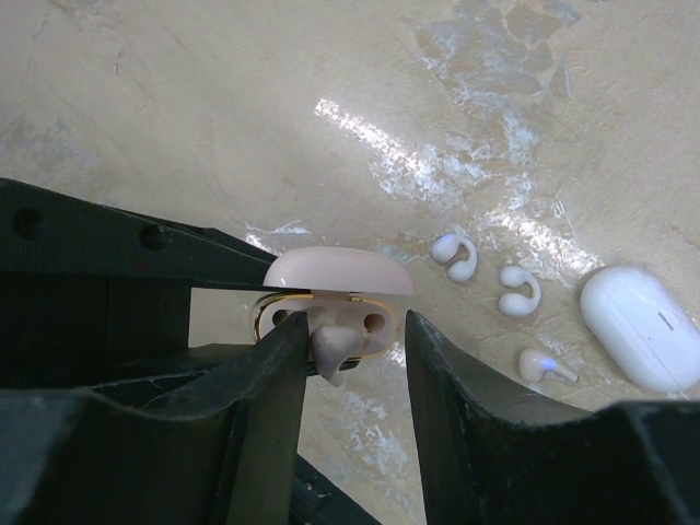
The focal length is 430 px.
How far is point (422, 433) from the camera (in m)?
0.105
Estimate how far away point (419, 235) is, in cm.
25.9
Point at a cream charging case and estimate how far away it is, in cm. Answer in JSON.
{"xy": [645, 330], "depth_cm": 20.3}
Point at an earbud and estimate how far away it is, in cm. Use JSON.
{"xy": [514, 305], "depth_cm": 23.1}
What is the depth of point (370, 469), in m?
0.265
